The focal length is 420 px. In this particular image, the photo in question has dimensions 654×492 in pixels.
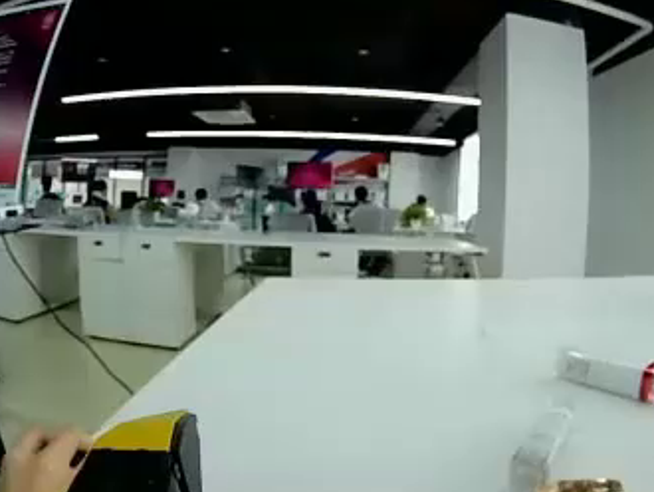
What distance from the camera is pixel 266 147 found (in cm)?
572.5

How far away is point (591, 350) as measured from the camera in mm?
501

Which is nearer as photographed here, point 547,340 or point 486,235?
point 547,340

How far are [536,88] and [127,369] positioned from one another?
3336 mm

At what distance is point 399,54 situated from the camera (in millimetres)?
3923

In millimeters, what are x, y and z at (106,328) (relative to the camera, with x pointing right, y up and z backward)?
(-1542, -561, -2562)

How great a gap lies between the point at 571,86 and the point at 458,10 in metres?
1.119

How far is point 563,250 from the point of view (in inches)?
106.93

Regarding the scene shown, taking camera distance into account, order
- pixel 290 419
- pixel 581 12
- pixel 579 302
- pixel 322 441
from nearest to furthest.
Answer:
pixel 322 441 → pixel 290 419 → pixel 579 302 → pixel 581 12

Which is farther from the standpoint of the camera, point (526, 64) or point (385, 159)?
point (385, 159)

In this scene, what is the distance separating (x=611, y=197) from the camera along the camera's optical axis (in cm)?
328.8

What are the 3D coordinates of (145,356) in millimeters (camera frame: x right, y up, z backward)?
(-1196, -698, -2473)

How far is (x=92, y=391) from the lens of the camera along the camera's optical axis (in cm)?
191.3

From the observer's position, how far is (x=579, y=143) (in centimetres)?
265.7

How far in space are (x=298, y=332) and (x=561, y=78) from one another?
9.904 feet

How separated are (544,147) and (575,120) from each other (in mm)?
374

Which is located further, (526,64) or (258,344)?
(526,64)

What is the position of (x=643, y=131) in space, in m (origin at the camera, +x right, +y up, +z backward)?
(2.658, 0.978, -2.743)

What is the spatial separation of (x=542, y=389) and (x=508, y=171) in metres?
2.640

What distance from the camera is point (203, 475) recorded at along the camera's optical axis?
0.877 ft

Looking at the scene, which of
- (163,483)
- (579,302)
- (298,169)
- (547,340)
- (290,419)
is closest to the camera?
(163,483)

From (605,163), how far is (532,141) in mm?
1395

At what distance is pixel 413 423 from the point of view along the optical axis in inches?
13.84
